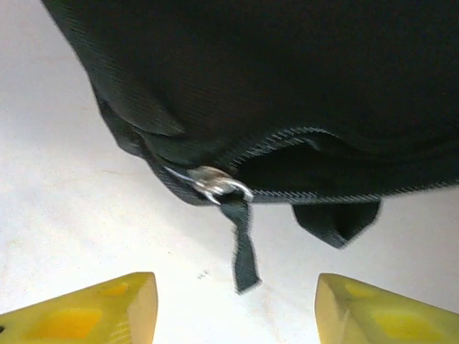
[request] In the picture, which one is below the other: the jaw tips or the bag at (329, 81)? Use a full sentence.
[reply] In the picture, the jaw tips are below the bag at (329, 81).
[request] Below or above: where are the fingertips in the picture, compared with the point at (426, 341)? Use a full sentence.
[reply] The fingertips appear above the point at (426, 341) in the picture.
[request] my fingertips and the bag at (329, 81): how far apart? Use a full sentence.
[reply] Measured from the fingertips, the bag at (329, 81) is 80 millimeters away.
